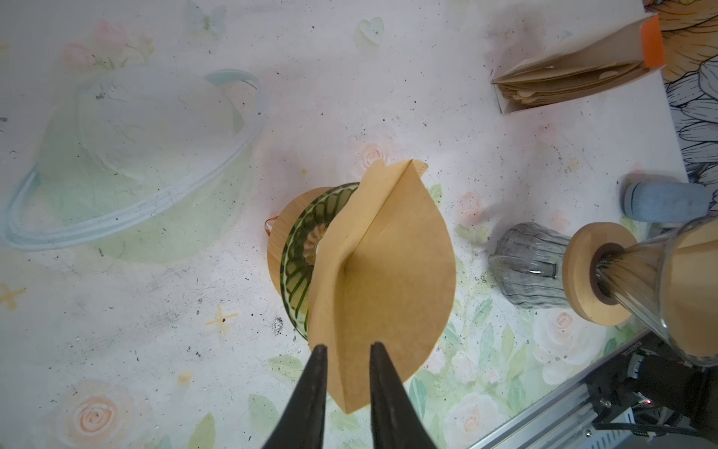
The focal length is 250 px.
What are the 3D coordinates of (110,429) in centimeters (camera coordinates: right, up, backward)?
(-23.7, -19.8, -25.0)

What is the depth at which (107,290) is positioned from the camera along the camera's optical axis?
25.3cm

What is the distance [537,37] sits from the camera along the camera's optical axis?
38.8 centimetres

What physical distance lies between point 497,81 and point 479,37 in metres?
0.066

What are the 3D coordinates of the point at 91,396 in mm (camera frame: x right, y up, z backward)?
(-253, -165, -247)

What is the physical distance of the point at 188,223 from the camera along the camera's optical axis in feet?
0.890

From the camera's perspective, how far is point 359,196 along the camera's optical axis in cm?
12.4

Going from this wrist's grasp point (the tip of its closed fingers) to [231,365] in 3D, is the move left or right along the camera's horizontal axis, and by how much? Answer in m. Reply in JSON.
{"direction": "left", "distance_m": 0.129}

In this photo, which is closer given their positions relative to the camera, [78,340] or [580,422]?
[78,340]

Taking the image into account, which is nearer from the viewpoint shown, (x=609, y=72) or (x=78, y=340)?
(x=78, y=340)

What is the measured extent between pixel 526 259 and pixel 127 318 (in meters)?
0.424

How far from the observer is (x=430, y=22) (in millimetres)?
346

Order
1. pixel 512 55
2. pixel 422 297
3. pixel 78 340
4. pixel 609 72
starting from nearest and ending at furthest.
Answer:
pixel 422 297 → pixel 78 340 → pixel 609 72 → pixel 512 55

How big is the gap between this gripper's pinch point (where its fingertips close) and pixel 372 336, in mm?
51

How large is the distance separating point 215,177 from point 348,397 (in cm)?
24.7

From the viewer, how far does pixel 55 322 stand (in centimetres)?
24.3

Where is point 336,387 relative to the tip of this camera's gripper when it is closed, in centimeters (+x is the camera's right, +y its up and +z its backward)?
(-0.6, -2.8, -3.1)

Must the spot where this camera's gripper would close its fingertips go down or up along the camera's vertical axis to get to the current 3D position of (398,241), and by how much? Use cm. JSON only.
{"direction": "up", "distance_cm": 3.6}

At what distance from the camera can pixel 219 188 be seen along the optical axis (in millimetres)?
279

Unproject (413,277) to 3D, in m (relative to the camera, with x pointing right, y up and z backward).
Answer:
(0.036, -0.032, -0.143)

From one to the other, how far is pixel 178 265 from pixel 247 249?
7.0 cm

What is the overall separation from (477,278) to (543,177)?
18.1 centimetres

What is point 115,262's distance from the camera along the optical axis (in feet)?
0.838

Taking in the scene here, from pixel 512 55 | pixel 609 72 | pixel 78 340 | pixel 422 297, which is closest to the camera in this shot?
pixel 422 297

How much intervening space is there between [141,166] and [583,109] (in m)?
0.618

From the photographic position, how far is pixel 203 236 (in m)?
0.274

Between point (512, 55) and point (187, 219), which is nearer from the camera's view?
point (187, 219)
